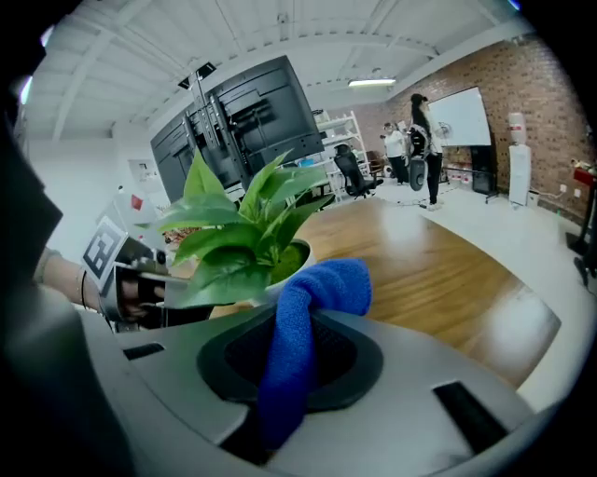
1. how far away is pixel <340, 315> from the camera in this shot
Roughly 83 millimeters.
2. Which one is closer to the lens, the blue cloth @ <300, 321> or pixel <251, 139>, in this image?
Looks like the blue cloth @ <300, 321>.
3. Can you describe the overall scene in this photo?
A gripper holds a blue cloth near a potted plant with green leaves, by a wooden tabletop. Behind it is a bright room with a large black screen seen from the back, an office chair and shelves. People are standing in the background, near a brick wall and a whiteboard.
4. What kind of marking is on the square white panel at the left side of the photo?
It has a blocky black-and-white marker pattern, like a printed tracking tag.
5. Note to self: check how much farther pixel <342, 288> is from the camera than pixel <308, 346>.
Approximately 22 millimeters.
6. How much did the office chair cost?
Can't tell from the photo.
